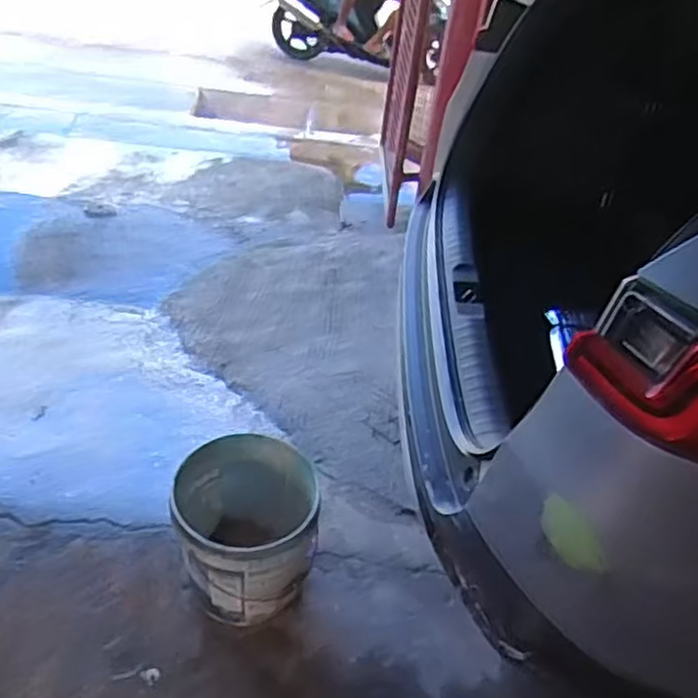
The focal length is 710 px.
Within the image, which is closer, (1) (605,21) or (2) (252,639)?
(2) (252,639)

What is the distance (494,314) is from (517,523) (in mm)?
1171

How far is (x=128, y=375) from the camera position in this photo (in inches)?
99.42

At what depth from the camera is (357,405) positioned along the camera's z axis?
2361 millimetres

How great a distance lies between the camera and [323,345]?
2.723 metres

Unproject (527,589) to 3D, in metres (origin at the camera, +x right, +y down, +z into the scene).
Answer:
(0.266, 0.357, 1.052)

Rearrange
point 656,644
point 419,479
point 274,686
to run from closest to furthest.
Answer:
1. point 656,644
2. point 419,479
3. point 274,686

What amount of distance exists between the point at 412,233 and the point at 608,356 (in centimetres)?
119.9

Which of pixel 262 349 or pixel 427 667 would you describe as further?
pixel 262 349

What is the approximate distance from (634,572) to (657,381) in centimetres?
28.7

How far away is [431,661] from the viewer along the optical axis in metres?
1.584

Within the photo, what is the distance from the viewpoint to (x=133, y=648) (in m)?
1.560

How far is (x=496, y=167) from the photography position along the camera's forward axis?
6.626 feet

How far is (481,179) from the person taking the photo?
204.7 centimetres

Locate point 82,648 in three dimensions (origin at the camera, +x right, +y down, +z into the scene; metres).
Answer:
(-0.586, 0.659, 1.557)

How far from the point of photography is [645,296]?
0.793m

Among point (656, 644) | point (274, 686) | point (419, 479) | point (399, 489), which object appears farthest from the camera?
point (399, 489)

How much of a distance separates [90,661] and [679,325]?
4.561 feet

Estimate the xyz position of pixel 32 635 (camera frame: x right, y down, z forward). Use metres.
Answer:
(-0.702, 0.635, 1.572)

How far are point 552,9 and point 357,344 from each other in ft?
4.415

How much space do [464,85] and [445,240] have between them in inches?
19.58

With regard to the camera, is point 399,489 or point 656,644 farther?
point 399,489

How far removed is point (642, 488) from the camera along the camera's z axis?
2.758ft
